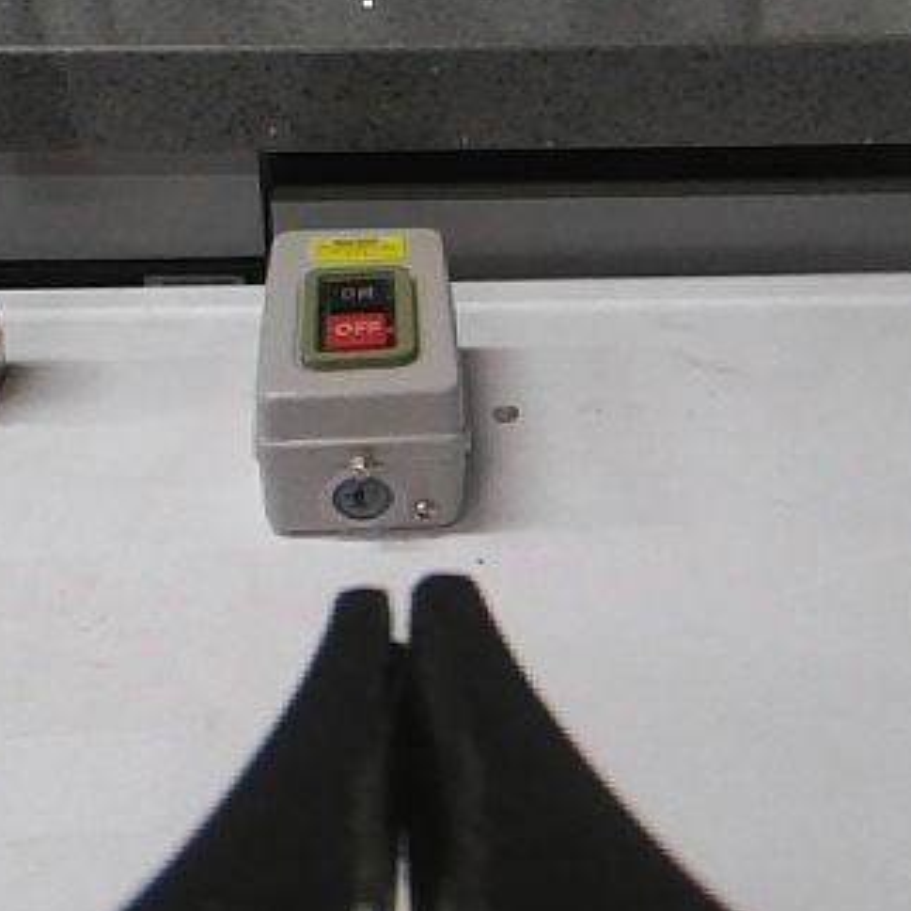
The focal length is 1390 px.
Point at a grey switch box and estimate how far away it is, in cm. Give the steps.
Pixel: (365, 441)
Edges: (258, 380), (461, 380)
Size in the image = 461 - 258 = 203 px
Physical size ≈ 5.5 cm
Distance = focal length * physical size / size in the image = 1390 * 5.5 / 203 = 37.7 cm
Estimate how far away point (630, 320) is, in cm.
49.9
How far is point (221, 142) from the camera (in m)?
0.490
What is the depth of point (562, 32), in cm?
48.4
